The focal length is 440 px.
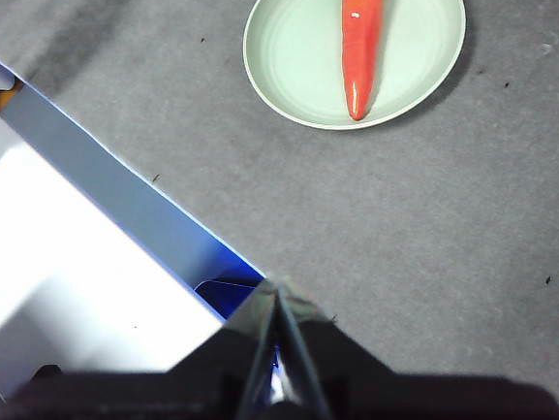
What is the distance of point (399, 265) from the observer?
35.1cm

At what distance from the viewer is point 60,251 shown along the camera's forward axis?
0.419 meters

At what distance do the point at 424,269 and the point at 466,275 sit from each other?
0.099 ft

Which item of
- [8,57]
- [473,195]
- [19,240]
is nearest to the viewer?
[473,195]

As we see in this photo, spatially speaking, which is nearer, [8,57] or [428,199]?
[428,199]

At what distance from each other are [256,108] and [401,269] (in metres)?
0.203

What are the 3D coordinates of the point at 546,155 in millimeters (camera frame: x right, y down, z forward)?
(211, -43, 346)

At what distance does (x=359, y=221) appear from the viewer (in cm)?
36.9

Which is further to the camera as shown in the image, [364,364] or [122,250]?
[122,250]

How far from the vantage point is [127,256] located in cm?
40.5

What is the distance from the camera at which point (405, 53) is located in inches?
15.65

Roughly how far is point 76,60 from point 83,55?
0.035 feet

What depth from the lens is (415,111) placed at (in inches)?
15.13

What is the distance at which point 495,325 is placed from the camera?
1.061 ft

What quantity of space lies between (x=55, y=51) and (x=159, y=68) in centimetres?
14.1

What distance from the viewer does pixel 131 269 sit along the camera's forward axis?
40.0cm

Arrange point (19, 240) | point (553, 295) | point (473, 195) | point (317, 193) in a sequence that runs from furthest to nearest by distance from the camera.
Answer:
point (19, 240), point (317, 193), point (473, 195), point (553, 295)

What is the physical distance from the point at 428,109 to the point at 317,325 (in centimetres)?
32.8

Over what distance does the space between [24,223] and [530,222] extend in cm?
45.9

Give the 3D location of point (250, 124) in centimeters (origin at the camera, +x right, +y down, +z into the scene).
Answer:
(-2.8, -8.3, 42.0)

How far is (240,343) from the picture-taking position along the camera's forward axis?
0.090 meters

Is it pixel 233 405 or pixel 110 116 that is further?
pixel 110 116

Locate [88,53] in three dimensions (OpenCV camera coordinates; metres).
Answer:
(-0.215, -0.176, 0.492)
